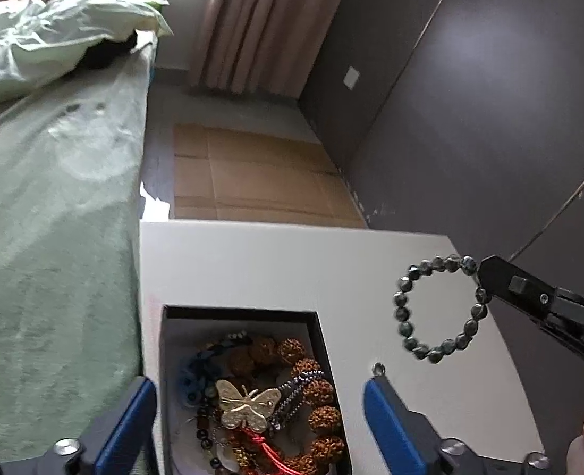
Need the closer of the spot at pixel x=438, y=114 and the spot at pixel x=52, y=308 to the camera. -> The spot at pixel x=52, y=308 sits closer.
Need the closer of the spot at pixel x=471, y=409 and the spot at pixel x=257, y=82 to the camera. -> The spot at pixel x=471, y=409 sits closer.
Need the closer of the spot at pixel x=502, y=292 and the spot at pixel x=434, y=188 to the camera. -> The spot at pixel x=502, y=292 sits closer.
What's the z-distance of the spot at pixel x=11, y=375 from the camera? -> Looks like 149 mm.
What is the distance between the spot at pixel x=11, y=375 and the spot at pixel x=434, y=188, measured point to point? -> ~1023 mm
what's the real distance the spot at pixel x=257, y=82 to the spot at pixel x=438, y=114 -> Best guess: 951 mm.
